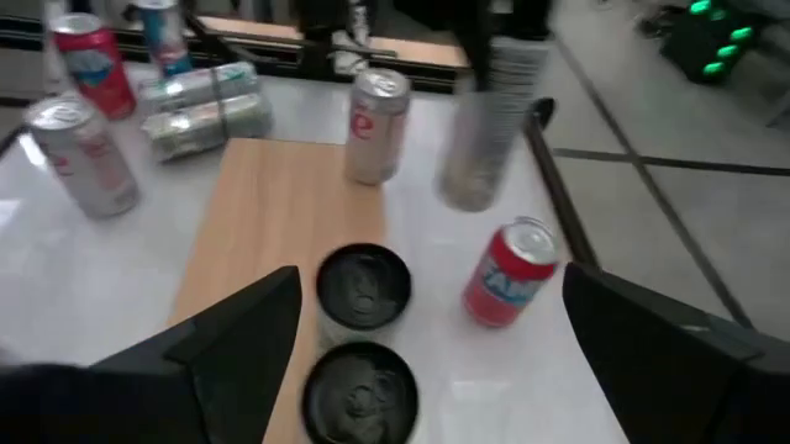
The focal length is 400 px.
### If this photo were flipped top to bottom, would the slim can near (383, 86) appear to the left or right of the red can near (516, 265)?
left

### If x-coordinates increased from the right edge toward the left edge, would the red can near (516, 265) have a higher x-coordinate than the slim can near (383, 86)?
no

